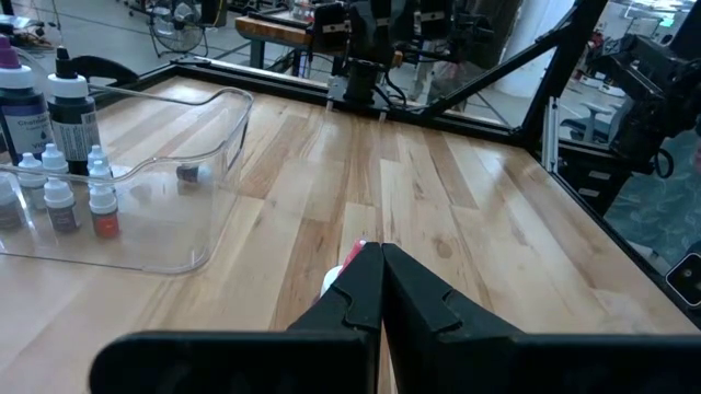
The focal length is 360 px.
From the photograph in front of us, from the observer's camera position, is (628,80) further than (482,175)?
Yes

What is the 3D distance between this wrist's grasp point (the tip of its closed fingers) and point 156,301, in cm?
21.7

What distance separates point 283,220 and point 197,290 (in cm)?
11.7

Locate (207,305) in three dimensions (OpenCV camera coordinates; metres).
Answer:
(-0.108, 0.078, 0.260)

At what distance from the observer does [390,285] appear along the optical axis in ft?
0.28

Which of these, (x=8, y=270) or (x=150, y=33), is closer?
(x=8, y=270)

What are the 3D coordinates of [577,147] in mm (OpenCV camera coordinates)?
(475, -114, 745)

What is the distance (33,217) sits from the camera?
273mm

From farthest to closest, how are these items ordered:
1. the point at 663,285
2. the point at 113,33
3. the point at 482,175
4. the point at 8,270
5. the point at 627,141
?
the point at 113,33 > the point at 627,141 > the point at 482,175 > the point at 663,285 > the point at 8,270

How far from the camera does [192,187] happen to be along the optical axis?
264mm

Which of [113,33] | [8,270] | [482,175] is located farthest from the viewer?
[113,33]

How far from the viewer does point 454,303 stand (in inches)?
2.63

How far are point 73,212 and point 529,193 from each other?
56.8 centimetres

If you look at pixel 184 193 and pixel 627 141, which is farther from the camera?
pixel 627 141

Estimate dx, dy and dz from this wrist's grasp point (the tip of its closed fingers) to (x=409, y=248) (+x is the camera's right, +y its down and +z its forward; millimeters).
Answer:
(48, 31, 260)

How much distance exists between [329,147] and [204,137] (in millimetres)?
180

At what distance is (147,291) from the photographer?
0.26 meters

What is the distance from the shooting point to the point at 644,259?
0.43 metres

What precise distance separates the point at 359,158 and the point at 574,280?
0.32m

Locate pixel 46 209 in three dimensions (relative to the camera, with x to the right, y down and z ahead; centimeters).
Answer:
(-23.3, 0.7, 26.6)

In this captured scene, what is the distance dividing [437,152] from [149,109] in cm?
46.9

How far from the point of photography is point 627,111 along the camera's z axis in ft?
2.43

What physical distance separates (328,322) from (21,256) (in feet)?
1.04

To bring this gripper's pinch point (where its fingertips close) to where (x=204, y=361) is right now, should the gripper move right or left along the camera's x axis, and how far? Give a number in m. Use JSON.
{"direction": "left", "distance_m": 0.024}

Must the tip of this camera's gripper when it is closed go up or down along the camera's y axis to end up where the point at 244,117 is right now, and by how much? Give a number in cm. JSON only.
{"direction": "up", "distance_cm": 9.4}

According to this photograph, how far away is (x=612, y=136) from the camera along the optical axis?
77.0 cm

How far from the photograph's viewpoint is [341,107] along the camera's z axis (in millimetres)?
712
